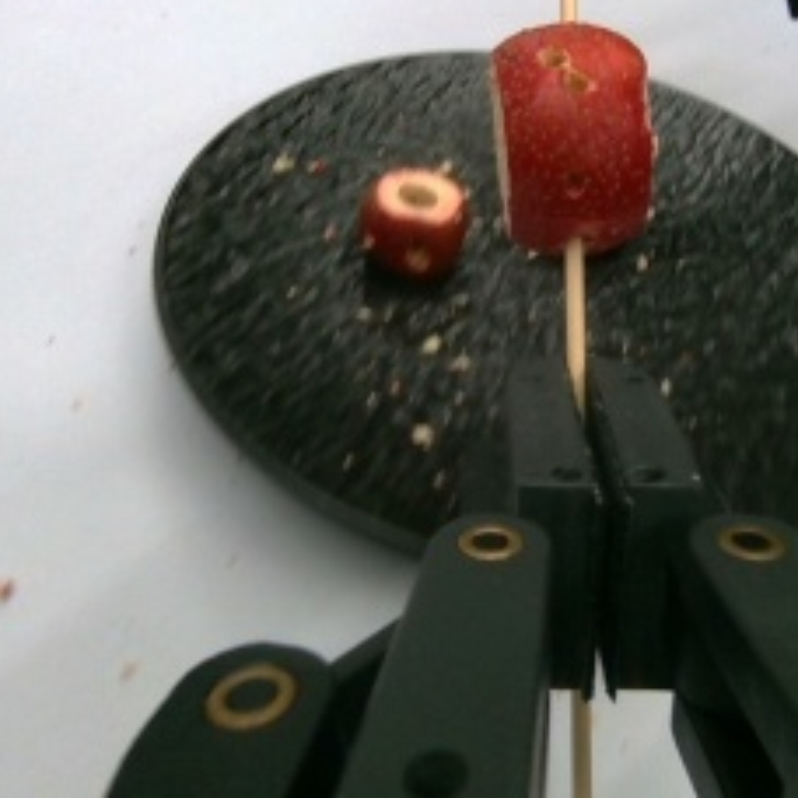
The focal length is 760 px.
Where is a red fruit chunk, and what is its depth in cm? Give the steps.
Location: (572, 110)
Endpoints: (565, 26), (585, 246)
Size in pixels = sqrt((585 - 565)**2 + (246 - 26)**2) = 221 px
Actual size ~ 2.5 cm
Distance from the camera = focal length * actual size / size in pixels = 760 * 2.5 / 221 = 8.6 cm
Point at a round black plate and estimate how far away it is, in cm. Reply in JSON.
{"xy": [344, 362], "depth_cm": 18.6}
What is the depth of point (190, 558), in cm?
16.2
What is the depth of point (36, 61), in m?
0.276
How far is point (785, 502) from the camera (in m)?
0.167
